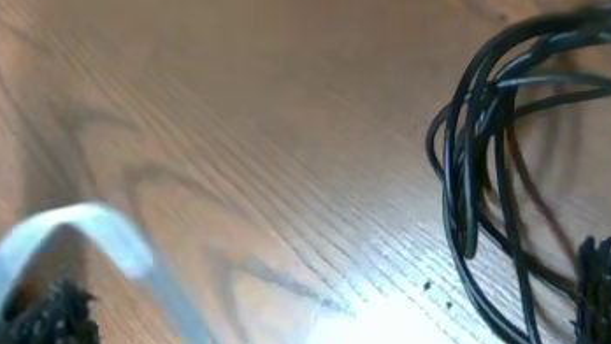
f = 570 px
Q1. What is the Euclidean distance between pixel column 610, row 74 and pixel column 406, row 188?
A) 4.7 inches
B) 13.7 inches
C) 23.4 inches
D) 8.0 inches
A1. A

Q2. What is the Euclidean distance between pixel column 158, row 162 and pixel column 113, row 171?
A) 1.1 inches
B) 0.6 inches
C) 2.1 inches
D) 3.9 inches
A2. C

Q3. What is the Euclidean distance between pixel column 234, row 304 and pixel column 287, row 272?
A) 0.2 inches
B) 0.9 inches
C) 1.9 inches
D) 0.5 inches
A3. C

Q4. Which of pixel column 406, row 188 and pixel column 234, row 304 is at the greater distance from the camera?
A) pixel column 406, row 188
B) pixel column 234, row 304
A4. B

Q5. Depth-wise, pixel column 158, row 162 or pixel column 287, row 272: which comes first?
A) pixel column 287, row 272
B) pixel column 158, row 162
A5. A

